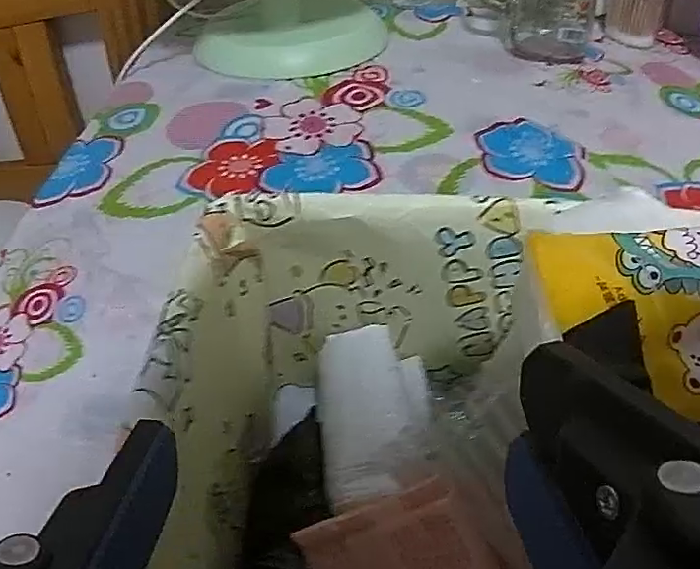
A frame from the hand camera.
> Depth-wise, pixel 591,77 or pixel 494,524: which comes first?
pixel 494,524
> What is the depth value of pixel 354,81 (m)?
0.457
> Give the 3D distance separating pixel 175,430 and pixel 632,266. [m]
0.108
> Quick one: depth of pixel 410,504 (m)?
0.136
